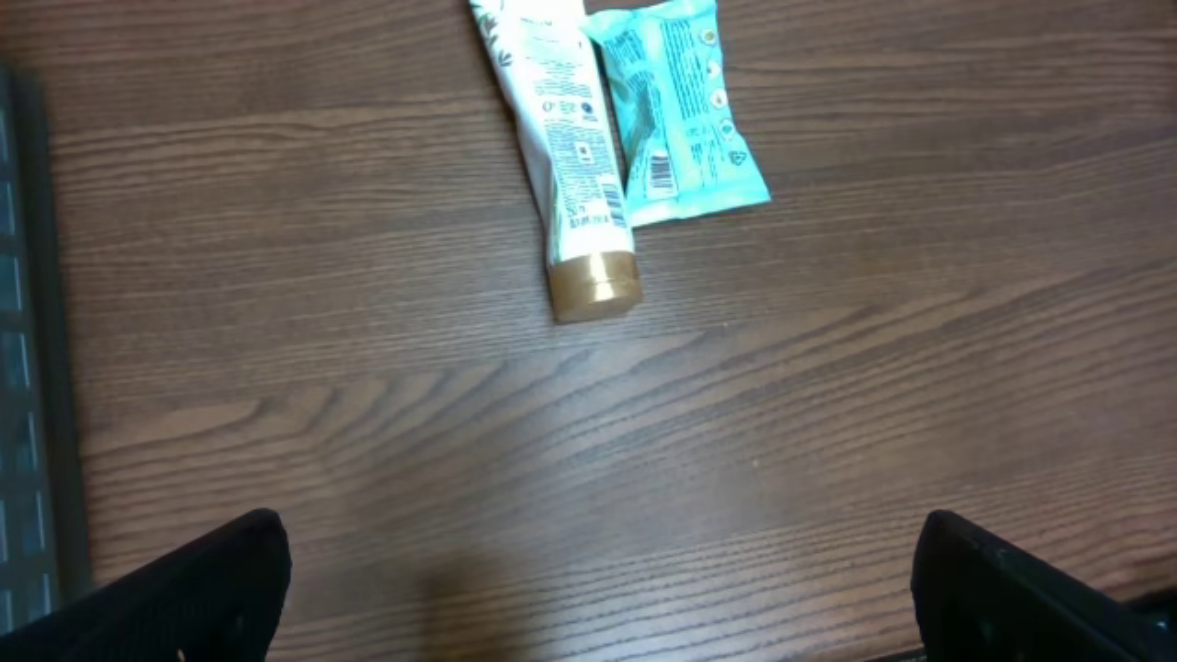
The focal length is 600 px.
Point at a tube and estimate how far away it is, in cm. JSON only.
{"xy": [528, 28], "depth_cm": 33.2}
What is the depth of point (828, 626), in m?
0.35
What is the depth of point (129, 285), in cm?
32.4
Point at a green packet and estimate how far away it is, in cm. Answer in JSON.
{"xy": [696, 177], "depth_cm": 33.9}
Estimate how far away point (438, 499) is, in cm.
33.2
